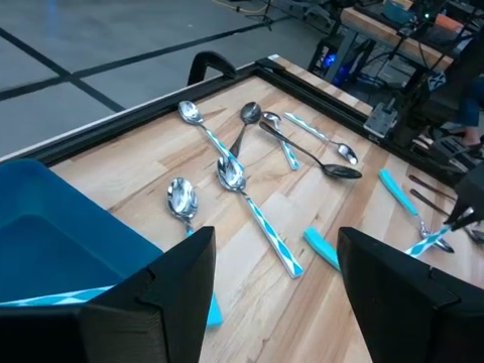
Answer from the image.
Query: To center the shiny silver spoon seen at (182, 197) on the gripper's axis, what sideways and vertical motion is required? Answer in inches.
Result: 3.6 in left, 3.9 in down.
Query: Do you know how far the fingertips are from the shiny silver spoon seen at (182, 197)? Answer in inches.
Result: About 12.3 in.
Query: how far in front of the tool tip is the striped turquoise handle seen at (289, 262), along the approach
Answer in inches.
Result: About 9.6 in.
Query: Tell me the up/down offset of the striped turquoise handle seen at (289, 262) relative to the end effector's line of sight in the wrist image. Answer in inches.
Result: 6.6 in down.
